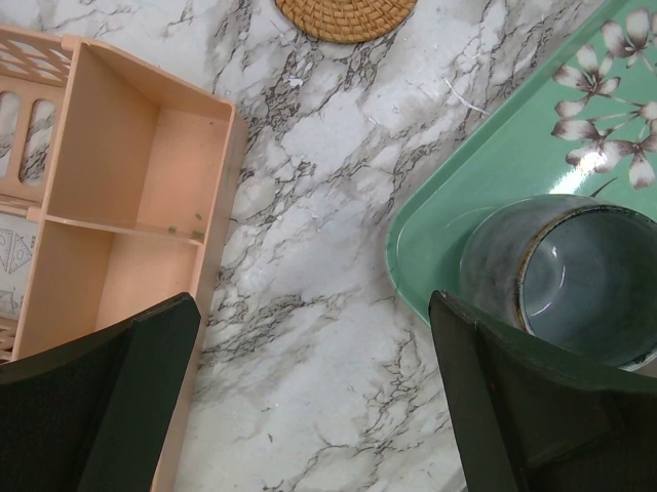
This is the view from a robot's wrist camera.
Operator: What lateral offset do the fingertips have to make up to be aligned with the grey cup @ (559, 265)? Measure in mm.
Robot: 155 to the right
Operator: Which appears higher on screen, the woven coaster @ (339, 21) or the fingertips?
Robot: the woven coaster @ (339, 21)
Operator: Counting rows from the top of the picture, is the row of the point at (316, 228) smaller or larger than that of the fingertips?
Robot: smaller
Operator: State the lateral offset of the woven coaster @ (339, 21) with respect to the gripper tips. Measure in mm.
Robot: 14 to the right
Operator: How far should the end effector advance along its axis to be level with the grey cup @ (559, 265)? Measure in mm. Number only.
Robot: 76
